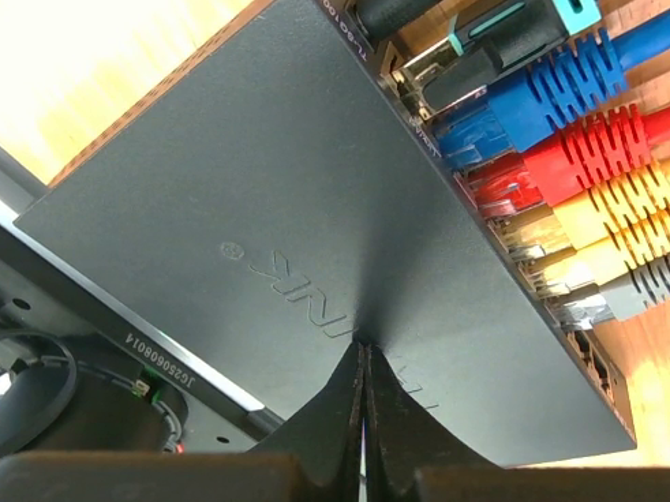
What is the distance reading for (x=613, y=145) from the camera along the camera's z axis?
97 millimetres

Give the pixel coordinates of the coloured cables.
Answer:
(579, 158)

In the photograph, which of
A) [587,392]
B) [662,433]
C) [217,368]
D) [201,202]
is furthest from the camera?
[662,433]

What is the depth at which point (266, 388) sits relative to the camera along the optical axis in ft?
0.539

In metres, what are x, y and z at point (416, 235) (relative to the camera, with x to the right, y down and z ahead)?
(0.017, -0.003, 0.110)

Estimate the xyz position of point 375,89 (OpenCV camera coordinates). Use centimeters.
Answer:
(0.7, -2.7, 9.0)

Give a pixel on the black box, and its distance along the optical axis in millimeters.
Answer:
[264, 199], 111 millimeters

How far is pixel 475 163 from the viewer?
0.104m

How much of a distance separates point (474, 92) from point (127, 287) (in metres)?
0.098

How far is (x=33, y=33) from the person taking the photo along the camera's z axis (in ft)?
0.414

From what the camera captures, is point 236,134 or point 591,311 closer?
point 236,134

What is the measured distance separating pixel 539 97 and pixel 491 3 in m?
0.018

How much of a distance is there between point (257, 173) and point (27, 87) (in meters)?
0.072

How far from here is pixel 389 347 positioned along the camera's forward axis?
13.9 centimetres

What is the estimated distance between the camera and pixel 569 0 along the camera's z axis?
82mm

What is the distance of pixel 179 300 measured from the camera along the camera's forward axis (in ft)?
0.459

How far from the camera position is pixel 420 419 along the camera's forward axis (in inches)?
3.57

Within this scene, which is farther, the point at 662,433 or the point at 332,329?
the point at 662,433

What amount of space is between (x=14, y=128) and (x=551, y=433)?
0.174 m
